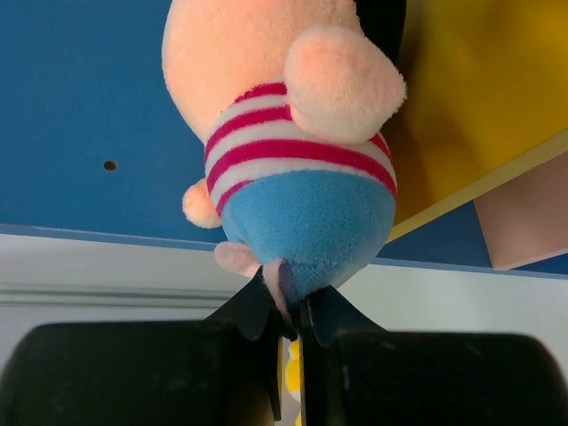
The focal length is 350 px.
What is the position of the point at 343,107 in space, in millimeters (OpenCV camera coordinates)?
(15, -27, 88)

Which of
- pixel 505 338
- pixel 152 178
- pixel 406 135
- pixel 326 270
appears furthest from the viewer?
pixel 152 178

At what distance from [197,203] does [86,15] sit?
0.459 feet

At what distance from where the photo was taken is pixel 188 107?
13.5cm

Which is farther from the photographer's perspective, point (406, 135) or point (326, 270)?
point (406, 135)

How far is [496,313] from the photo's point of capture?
1.276 feet

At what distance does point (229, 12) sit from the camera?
0.372 ft

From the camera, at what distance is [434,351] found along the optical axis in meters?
0.03

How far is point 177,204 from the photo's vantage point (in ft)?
0.58

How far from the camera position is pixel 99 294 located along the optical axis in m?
0.65

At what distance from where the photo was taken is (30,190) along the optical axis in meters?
0.15

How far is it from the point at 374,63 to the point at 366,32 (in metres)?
0.06

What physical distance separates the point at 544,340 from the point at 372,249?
0.35m

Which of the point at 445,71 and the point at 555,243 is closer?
the point at 445,71

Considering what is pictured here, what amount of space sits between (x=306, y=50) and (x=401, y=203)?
3.71 inches

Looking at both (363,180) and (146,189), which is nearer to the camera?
(363,180)

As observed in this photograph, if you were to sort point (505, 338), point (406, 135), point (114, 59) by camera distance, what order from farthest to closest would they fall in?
point (114, 59) > point (406, 135) > point (505, 338)

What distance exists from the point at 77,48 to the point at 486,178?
21.3cm

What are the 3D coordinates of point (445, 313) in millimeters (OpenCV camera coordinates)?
(213, 133, 454)

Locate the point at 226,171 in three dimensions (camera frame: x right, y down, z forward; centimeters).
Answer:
(-1.8, -1.3, 11.0)

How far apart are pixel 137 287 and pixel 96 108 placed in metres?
0.55

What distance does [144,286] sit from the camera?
66.5 centimetres

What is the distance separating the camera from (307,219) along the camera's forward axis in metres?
0.10
